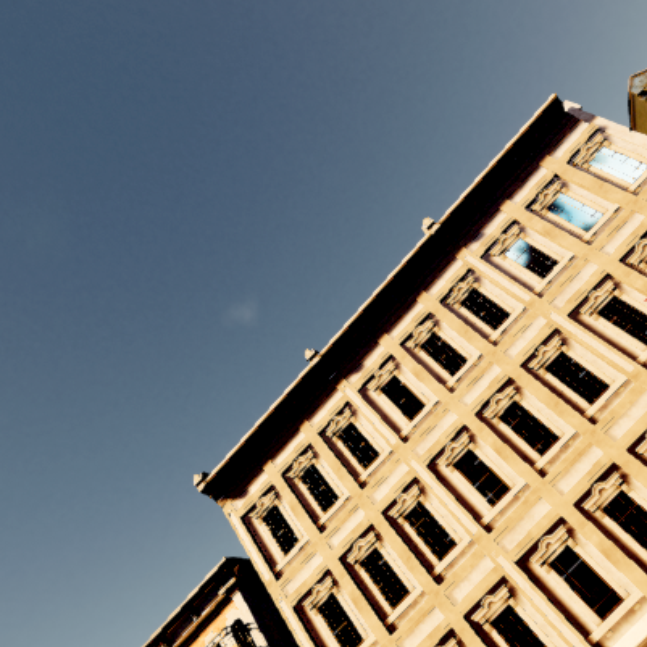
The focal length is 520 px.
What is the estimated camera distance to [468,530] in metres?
11.2

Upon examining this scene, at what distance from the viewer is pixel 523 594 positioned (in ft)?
33.1

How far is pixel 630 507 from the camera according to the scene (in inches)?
389

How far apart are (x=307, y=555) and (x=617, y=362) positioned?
8967 mm

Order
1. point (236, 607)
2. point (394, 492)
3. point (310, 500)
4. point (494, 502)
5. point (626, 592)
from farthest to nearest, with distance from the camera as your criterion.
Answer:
point (236, 607) → point (310, 500) → point (394, 492) → point (494, 502) → point (626, 592)

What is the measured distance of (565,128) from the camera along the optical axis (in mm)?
14172

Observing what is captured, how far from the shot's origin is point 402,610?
449 inches

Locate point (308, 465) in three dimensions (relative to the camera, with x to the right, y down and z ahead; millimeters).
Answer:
(-360, 4058, 14418)

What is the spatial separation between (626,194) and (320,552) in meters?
11.9

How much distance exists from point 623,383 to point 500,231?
5240mm

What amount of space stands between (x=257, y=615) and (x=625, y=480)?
1064 cm

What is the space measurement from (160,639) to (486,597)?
1053cm

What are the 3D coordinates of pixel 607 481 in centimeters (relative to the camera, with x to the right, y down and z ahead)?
(600, 334, 1018)

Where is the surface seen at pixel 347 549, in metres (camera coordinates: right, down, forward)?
(0.65, 5.77, 12.71)

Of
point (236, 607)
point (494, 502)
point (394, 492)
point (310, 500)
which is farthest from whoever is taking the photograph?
point (236, 607)

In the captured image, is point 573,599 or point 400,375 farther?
point 400,375

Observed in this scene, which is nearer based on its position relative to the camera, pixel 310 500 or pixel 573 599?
pixel 573 599

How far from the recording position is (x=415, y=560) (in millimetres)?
11585

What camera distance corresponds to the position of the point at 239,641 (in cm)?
1456

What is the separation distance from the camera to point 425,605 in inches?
436

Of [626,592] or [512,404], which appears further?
[512,404]

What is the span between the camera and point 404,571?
11812 mm

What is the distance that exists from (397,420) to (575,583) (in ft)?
18.3
